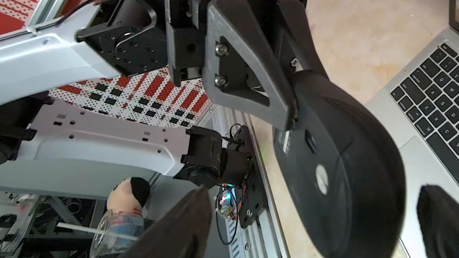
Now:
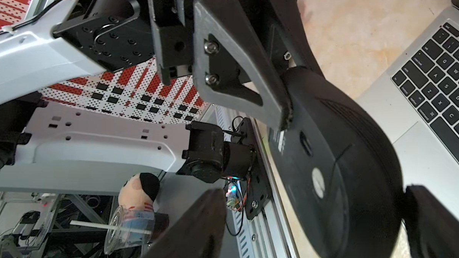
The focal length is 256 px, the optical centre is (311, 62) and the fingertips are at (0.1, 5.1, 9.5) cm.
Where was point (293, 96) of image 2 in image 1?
[299, 96]
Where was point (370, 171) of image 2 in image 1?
[373, 165]
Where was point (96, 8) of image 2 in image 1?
[119, 17]
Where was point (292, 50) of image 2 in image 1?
[299, 55]
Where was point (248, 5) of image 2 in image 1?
[259, 11]
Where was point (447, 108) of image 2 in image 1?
[443, 124]
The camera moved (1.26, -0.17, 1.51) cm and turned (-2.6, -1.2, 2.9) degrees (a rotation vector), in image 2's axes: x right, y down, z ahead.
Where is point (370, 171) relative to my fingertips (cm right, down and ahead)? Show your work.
In image 1: (373, 165)
Lens distortion: small
Corrected for the turn = (373, 165) rotated by (2.6, 1.2, -2.9) degrees = (382, 149)
Disparity in y = 149 − 171 = -22 px
Pixels from centre = 149 − 62 = 87 px
Depth = (focal length × move down − pixels from centre × move ahead) ÷ disparity = (256 × (-0.17) − 87 × 1.51) ÷ (-22) = (-43.52 − 131.37) ÷ (-22) = -174.89 ÷ (-22) = 7.9 cm
Right of the camera ≈ 1.8 cm
Down from the camera ≈ 3.2 cm
From the fingertips = (right, down, depth) − fingertips = (1.8, 3.2, 7.9) − (0.1, 5.1, 9.5) = (1.7, -1.9, -1.6) cm
Between the fingers? no
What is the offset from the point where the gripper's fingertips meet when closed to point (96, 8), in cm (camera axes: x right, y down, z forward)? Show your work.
In image 1: (119, 17)
Lens distortion: small
Corrected for the turn = (119, 17) rotated by (2.6, 1.2, -2.9) degrees = (123, 15)
Disparity in x = 123 − 96 = 27 px
Pixels from centre = 123 − 311 = -188 px
Depth = (focal length × move right − pixels from centre × move ahead) ÷ disparity = (256 × 1.26 − (-188) × 1.51) ÷ 27 = (322.56 − (-283.88)) ÷ 27 = 606.44 ÷ 27 = 22.5 cm
Right of the camera ≈ -18.9 cm
Down from the camera ≈ -4.4 cm
From the fingertips = (right, down, depth) − fingertips = (-18.9, -4.4, 22.5) − (0.1, 5.1, 9.5) = (-19.0, -9.5, 13.0) cm
Between the fingers? no
